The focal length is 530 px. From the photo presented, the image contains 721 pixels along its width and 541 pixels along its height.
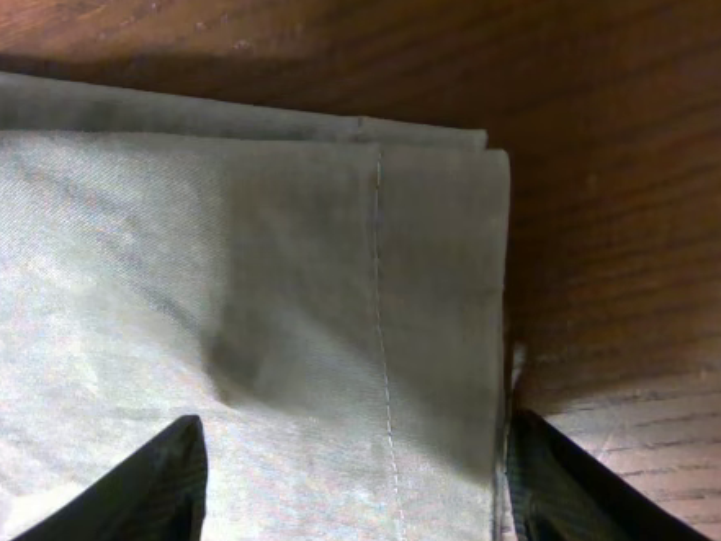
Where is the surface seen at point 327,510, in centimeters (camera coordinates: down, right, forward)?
(5.2, -0.7, 11.5)

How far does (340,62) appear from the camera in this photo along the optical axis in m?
0.08

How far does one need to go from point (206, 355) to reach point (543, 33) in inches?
3.27

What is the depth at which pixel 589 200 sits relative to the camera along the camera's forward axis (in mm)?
82

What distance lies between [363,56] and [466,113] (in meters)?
0.02

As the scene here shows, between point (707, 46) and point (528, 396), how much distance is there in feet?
0.20

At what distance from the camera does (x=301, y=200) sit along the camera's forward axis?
0.294 ft

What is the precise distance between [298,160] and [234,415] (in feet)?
0.18

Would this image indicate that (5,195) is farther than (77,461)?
No

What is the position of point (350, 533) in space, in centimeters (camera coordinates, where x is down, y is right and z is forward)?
(5.7, -0.2, 11.6)

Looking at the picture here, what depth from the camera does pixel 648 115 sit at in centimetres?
7.6

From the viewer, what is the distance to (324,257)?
0.09 meters

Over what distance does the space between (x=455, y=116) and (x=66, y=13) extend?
7.1 centimetres

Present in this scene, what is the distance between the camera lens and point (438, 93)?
0.268 ft

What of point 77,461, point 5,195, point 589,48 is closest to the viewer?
point 589,48

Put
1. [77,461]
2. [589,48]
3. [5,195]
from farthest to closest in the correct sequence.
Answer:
[77,461], [5,195], [589,48]

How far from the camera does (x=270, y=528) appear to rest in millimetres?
121

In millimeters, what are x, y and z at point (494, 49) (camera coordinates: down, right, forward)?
(-33, 20, 78)

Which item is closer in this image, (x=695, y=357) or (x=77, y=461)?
(x=695, y=357)

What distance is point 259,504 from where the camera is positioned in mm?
119

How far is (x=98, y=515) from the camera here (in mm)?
63

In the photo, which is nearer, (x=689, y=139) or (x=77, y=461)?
(x=689, y=139)

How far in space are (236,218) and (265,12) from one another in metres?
0.03
